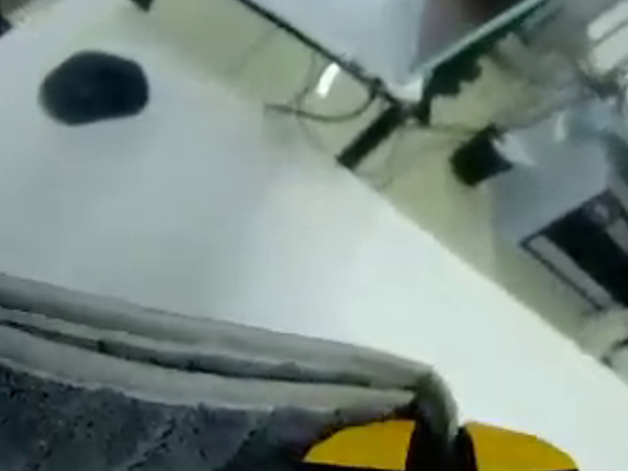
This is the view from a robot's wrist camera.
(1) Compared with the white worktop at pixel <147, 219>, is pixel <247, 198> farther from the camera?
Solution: Yes
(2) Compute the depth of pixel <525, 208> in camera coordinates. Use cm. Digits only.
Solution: 197.8
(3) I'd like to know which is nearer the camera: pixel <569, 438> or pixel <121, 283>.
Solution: pixel <121, 283>
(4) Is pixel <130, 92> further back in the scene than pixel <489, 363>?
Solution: No
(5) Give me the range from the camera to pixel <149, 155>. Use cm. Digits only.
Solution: 35.7
